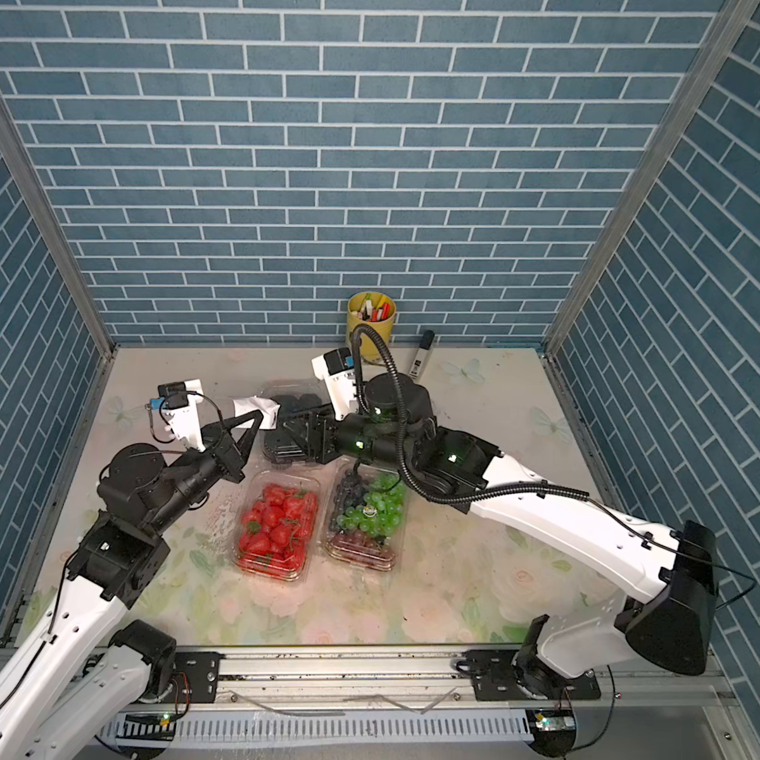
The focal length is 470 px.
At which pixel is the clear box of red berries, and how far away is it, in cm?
(279, 514), 87.1 cm
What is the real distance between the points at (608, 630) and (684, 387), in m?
0.533
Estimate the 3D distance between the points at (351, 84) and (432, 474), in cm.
67.8
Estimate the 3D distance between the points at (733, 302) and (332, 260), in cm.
72.1
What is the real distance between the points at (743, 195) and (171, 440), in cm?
92.6
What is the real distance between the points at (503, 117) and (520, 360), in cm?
60.6
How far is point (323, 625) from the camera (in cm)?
80.8
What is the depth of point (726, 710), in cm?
73.3
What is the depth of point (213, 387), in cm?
115.0
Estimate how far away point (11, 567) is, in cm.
87.6
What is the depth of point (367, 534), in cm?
85.3
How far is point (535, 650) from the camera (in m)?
0.646
